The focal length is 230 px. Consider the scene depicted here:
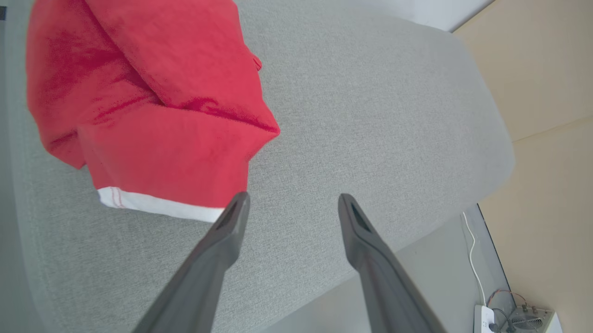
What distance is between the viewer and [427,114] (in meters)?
0.388

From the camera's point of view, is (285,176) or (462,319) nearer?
(285,176)

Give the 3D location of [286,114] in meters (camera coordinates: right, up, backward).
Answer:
(-0.012, 0.084, -0.273)

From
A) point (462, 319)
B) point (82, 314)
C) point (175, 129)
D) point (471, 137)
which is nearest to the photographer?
point (175, 129)

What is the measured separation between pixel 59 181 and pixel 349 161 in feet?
0.983

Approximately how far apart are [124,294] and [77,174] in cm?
11.5

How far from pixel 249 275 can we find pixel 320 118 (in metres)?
0.206

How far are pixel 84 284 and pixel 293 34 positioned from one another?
0.363 m

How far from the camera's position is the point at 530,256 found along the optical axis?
88.0cm

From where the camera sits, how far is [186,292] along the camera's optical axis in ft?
0.205

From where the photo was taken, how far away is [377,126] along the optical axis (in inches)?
13.03

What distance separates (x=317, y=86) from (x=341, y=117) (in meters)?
0.052

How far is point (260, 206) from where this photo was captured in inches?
9.39

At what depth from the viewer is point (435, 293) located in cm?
80.8

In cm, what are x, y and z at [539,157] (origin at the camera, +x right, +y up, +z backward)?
(89.6, 10.0, -78.7)

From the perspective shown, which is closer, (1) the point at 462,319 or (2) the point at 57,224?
(2) the point at 57,224

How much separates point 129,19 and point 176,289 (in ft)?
0.528

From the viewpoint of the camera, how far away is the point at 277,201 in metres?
0.247

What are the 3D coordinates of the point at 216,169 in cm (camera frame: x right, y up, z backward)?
(-5.3, 1.0, -15.0)

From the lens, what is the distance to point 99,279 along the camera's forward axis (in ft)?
0.610

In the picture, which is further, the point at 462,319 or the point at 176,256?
the point at 462,319

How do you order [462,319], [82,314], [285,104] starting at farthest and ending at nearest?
[462,319], [285,104], [82,314]

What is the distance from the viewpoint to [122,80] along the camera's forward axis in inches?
5.86
